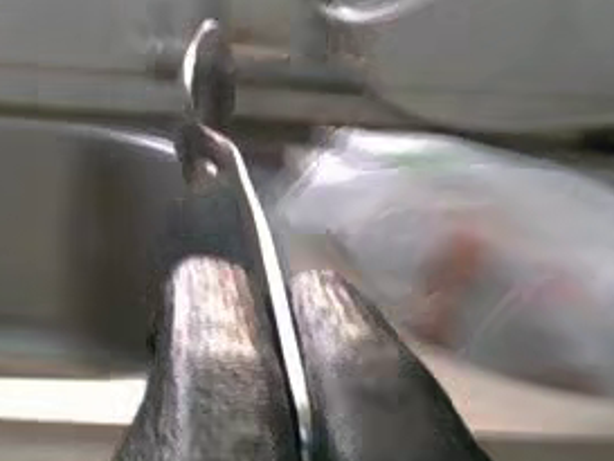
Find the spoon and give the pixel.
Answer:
(214, 77)

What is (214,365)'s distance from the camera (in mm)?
71

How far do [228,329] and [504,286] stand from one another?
36.5 cm

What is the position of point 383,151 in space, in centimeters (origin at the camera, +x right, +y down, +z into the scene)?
(3.5, -3.8, 44.2)

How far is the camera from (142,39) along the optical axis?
74.1 centimetres

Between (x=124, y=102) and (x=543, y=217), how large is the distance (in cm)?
42.6

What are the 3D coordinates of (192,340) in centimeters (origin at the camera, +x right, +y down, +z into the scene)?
(-0.9, 0.9, 7.4)

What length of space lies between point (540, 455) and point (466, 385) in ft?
0.170

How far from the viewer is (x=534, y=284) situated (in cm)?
42.8

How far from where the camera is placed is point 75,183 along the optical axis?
693 millimetres

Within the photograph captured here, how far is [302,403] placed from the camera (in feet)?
0.246

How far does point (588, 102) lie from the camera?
2.728ft

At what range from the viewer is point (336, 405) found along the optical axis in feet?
0.235

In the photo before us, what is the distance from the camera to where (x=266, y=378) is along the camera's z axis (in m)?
0.072

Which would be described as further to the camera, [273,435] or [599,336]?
[599,336]

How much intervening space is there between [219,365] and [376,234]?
0.374 m
